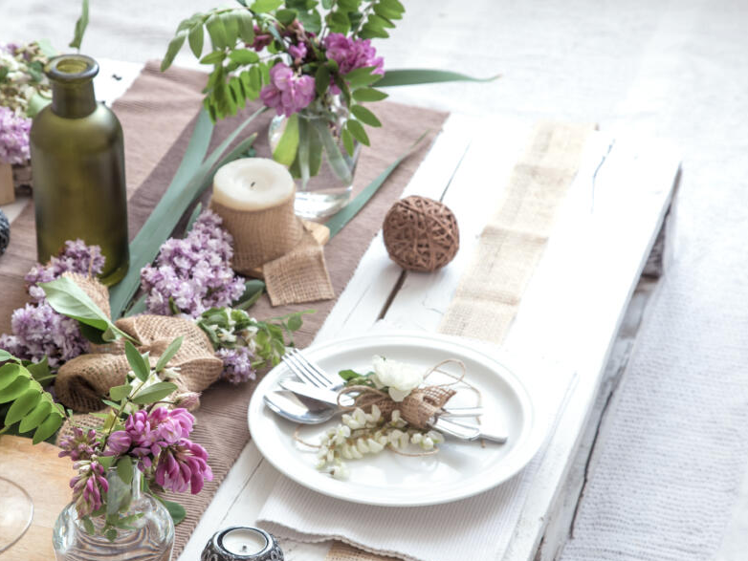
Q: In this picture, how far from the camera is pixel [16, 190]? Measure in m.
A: Approximately 1.8 m.
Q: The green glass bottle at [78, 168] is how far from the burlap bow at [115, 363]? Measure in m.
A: Approximately 0.2 m.
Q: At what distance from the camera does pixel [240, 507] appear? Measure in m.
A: Approximately 1.4 m.
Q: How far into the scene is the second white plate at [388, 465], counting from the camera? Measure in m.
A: Approximately 1.4 m.
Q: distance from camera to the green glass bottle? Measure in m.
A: Approximately 1.5 m.
